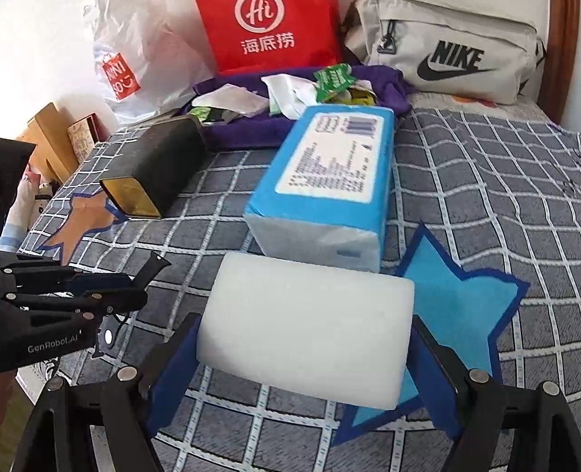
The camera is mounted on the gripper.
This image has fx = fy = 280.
When you look at this picture and think about how far things are from the camera, which would you say is nearer, point (x=415, y=370) or point (x=371, y=165)?
Point (x=415, y=370).
When you look at this picture and think about how far things are from the camera, which would you say is nearer, point (x=255, y=149) or point (x=527, y=216)?
Point (x=527, y=216).
When you look at this picture and think about how far things are from the camera, which would you say is nearer, point (x=82, y=145) or point (x=530, y=247)?
Point (x=530, y=247).
camera to point (x=443, y=81) distance pls
About 35.5 centimetres.
Based on this photo, what's the distance between point (x=415, y=370) and point (x=82, y=145)?
About 109.4 centimetres.
How far does point (x=527, y=216) sit from point (x=530, y=247)?
About 3.8 centimetres.
